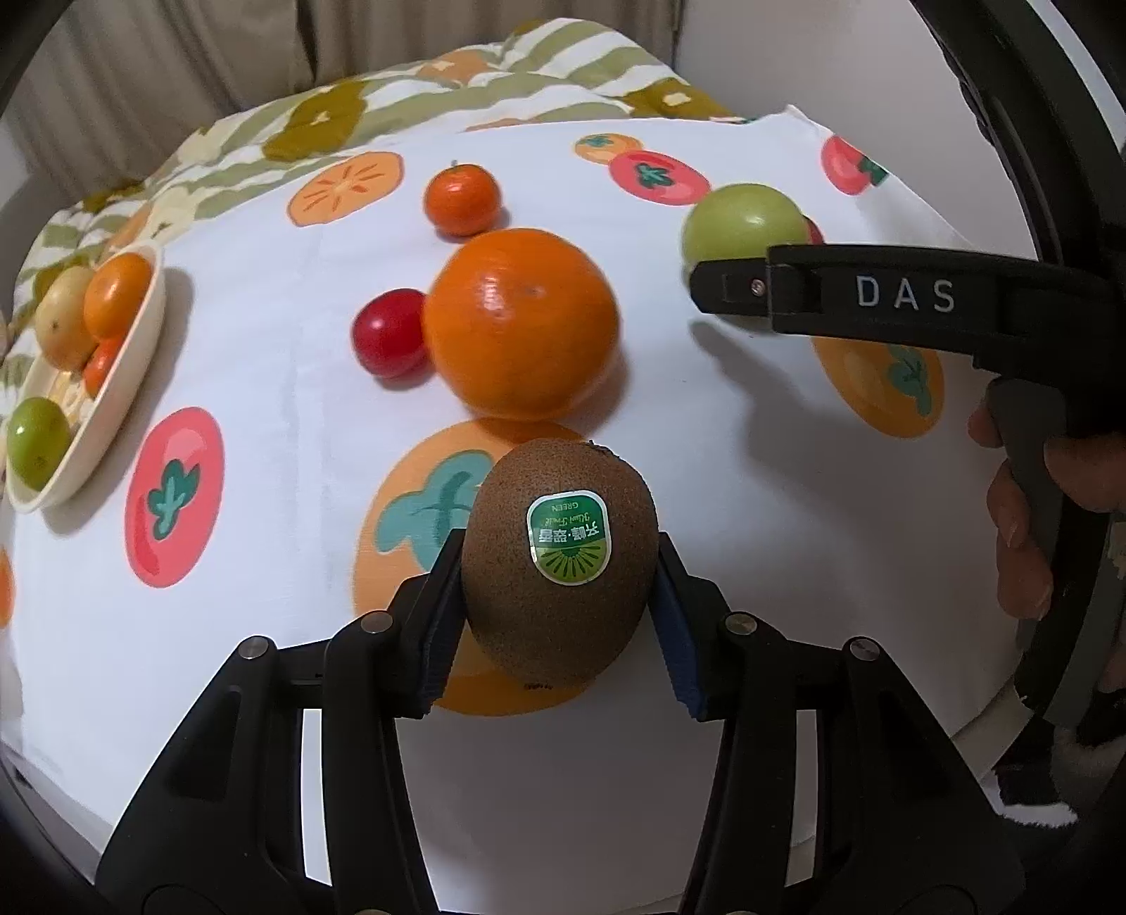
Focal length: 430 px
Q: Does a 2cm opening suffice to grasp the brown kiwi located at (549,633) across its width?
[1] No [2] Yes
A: 1
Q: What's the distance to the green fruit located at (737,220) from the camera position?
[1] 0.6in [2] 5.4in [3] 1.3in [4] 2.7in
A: 2
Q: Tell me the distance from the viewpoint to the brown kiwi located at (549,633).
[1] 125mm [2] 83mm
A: 2
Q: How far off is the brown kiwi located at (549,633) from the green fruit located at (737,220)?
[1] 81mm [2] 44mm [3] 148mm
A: 3
